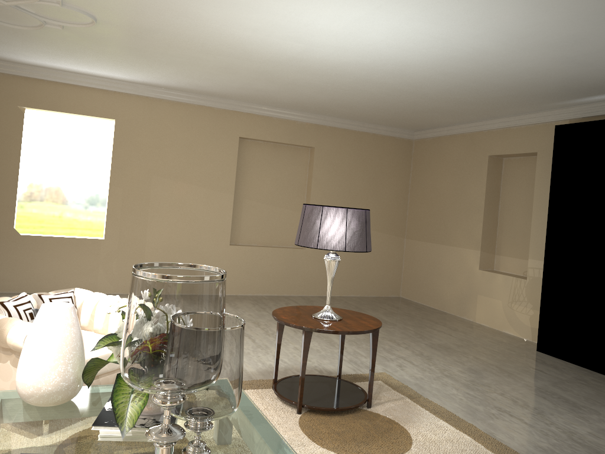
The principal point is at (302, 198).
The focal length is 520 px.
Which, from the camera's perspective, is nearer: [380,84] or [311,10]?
[311,10]

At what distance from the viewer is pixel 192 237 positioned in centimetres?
621

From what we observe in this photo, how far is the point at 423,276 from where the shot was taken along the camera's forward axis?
23.0 ft

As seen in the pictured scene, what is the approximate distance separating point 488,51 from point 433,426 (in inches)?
97.8

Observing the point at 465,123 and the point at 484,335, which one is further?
the point at 465,123

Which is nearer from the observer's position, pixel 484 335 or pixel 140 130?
pixel 484 335

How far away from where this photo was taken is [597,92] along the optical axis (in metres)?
4.49

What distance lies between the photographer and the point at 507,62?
3.87 metres

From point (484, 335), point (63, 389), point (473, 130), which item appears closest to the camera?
point (63, 389)

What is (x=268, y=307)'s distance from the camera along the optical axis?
586 cm

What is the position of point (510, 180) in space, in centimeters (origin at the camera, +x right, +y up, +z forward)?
(241, 21, 607)

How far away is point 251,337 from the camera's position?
453cm

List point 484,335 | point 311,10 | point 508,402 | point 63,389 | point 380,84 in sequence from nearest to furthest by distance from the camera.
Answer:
point 63,389 < point 311,10 < point 508,402 < point 380,84 < point 484,335

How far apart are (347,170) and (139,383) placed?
5.97m

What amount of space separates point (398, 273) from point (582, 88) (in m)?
3.74

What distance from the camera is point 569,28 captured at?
311 centimetres

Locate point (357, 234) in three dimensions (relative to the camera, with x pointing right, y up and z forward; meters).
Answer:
(0.32, -0.21, 3.03)

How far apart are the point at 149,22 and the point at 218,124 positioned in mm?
2631

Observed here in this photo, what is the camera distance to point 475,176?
6.27m

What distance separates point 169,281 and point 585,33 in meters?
3.07

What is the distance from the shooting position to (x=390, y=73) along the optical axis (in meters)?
4.48

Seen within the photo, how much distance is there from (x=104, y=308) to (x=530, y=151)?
178 inches

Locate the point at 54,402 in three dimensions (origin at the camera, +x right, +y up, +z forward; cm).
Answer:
(-95, -78, 200)
